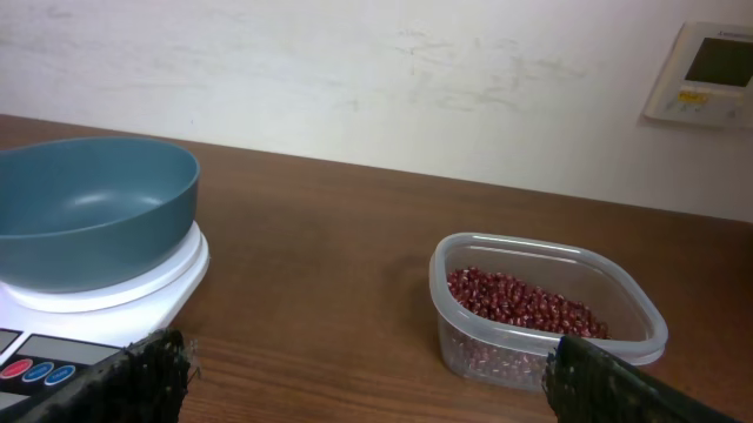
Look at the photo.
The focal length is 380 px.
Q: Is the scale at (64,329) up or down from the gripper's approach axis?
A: Down
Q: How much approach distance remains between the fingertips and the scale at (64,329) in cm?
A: Approximately 13.3 cm
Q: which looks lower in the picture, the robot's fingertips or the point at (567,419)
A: The point at (567,419)
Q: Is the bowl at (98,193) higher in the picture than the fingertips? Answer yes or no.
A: Yes
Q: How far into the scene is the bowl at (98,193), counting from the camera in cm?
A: Approximately 35.8 cm
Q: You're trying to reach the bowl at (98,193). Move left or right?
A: Left
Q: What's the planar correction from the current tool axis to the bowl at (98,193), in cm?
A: Left: 26.2 cm and down: 6.2 cm
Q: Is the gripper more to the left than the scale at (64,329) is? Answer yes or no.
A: No
